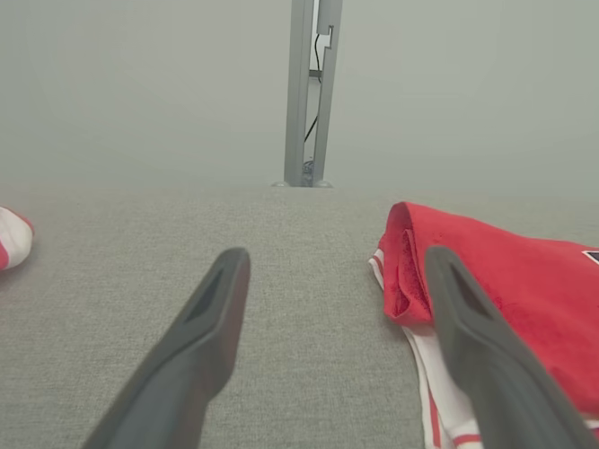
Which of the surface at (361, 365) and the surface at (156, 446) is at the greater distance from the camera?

the surface at (361, 365)

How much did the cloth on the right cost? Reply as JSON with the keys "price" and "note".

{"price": null, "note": "The photo can't show what the cloth cost."}

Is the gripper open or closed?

The gripper is open.

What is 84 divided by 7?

It's 12.

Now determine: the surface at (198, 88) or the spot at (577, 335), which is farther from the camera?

the surface at (198, 88)

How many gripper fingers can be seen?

Two gripper fingers can be seen.

